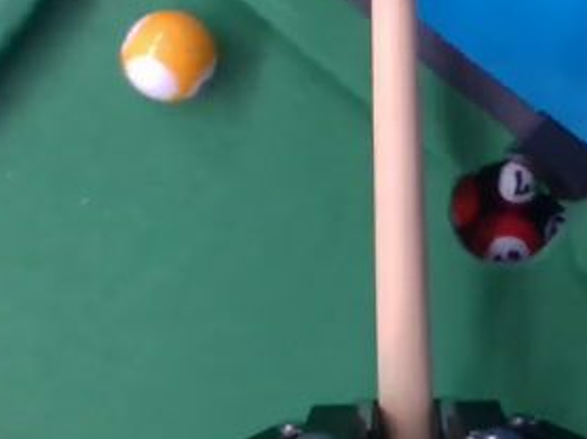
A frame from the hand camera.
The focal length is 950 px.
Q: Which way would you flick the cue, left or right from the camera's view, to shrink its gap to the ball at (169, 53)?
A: Left.
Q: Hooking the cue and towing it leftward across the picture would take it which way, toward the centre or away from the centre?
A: Toward the centre.
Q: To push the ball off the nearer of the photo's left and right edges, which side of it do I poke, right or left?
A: Right.
